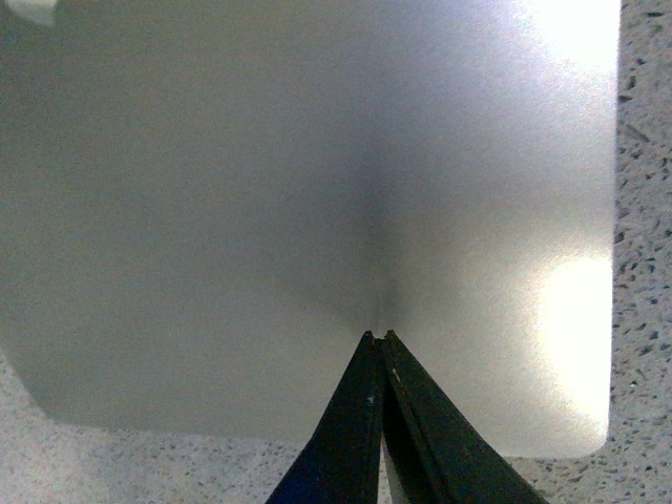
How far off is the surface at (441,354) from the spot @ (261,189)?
0.06m
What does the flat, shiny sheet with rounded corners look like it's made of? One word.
Metal
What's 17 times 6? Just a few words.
It's 102.
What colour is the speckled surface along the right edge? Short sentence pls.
It's grey with darker specks.
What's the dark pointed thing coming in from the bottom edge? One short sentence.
It looks like the tip of the gripper's closed jaws.
